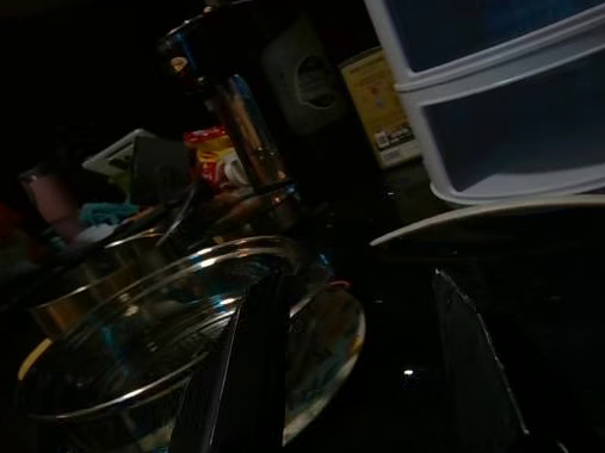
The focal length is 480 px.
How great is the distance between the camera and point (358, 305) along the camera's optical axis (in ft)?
0.930

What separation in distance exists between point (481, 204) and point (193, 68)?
0.357 m

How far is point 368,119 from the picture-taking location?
60.2cm

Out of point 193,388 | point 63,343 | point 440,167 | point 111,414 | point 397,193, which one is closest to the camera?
point 193,388

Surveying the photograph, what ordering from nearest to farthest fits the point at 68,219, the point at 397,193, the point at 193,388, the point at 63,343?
1. the point at 193,388
2. the point at 63,343
3. the point at 397,193
4. the point at 68,219

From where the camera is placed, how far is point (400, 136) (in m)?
0.596

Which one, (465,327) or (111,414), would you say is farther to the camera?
(111,414)

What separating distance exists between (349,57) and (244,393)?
0.584 m

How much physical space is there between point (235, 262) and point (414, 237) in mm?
147

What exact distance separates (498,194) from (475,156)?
4.5 cm

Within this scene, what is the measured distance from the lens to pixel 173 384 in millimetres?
205

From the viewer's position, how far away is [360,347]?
250 millimetres

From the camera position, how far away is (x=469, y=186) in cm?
38.4

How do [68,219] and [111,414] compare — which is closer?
[111,414]

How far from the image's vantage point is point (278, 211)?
1.817 feet

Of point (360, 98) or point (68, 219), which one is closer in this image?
point (360, 98)

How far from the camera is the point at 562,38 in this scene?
27.9 centimetres

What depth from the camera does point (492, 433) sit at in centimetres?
7.3

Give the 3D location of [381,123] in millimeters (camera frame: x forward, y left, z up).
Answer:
(599, -99, 131)

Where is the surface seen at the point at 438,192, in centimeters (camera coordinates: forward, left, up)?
(41.0, -11.7, 3.0)

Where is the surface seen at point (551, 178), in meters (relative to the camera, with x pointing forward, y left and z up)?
(0.343, -0.182, 0.036)

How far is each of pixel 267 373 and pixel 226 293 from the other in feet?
0.828

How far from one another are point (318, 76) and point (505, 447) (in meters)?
0.562
